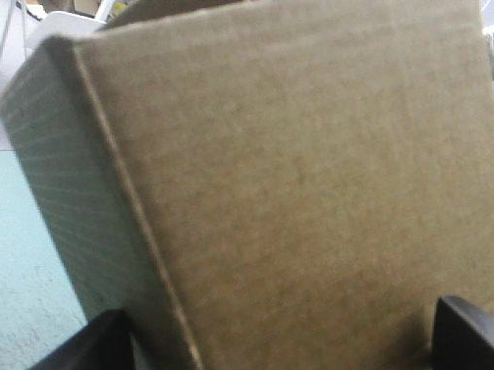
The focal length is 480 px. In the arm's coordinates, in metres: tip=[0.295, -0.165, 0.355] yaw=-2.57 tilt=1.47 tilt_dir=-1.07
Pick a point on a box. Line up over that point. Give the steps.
Box: at (300, 196)
Going straight down, the gripper lands at: (282, 338)
Offset right in the picture ≈ -0.021 m, after correcting for the viewing angle (in raw pixels, the point is right of the landing spot)
Offset up in the picture ≈ -0.003 m
Picture right, in the arm's axes = (cos(yaw), sin(yaw)) = (cos(-2.57), sin(-2.57)) = (-0.841, -0.541)
Picture up, in the arm's axes = (-sin(yaw), cos(yaw)) = (0.541, -0.841)
Move = offset right × picture right + offset up × picture up = -0.021 × (-0.841, -0.541) + (-0.003) × (0.541, -0.841) = (0.016, 0.014) m
Target = tip + move = (0.295, -0.165) + (0.016, 0.014) = (0.311, -0.151) m
Length of the move = √(0.016² + 0.014²) = 0.021 m
Lined up before moving (within 0.02 m)? 0.021 ≥ 0.02, so no
